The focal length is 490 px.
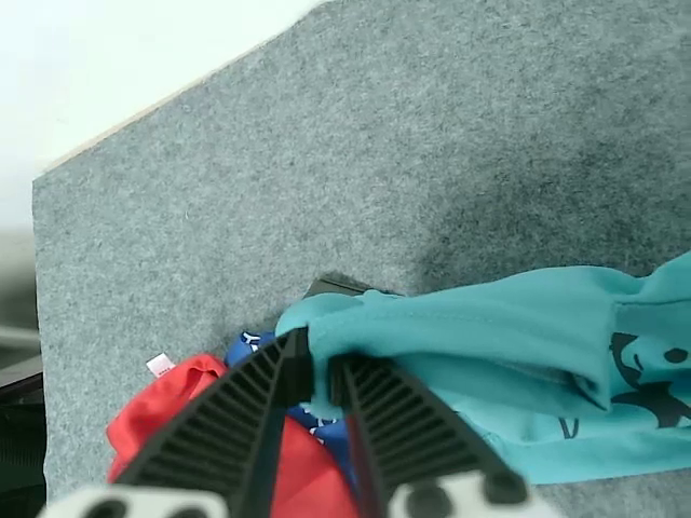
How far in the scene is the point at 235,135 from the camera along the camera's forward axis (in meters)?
0.436

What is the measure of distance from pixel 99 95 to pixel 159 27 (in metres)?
0.104

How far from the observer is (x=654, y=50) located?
0.306 m

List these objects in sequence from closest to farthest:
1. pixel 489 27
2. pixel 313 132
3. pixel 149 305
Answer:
pixel 489 27, pixel 313 132, pixel 149 305

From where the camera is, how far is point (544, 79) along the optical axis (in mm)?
331

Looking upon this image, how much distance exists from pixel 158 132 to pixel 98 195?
9.2cm

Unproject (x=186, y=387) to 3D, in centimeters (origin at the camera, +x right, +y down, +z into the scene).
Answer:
(-11.3, 9.2, 34.9)

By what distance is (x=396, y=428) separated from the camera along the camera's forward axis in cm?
9.3

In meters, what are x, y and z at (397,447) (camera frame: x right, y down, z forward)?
(0.010, 0.034, 0.088)

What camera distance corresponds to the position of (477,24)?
36.0cm

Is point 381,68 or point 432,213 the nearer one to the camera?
point 432,213

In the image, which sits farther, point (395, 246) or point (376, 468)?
point (395, 246)

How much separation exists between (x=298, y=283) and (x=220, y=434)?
0.291 meters

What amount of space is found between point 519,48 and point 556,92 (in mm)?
44

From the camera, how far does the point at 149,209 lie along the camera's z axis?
462 millimetres

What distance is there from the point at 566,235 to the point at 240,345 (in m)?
0.224

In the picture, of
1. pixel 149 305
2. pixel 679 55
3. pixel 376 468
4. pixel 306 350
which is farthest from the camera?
pixel 149 305

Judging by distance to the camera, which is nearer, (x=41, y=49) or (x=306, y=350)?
(x=306, y=350)

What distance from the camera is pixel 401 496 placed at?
2.95 inches

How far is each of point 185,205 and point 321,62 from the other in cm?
17.5

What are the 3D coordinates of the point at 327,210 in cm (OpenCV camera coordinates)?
(-1.3, -3.8, 38.2)

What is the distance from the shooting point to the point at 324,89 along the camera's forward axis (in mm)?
405

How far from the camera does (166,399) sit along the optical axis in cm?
34.7
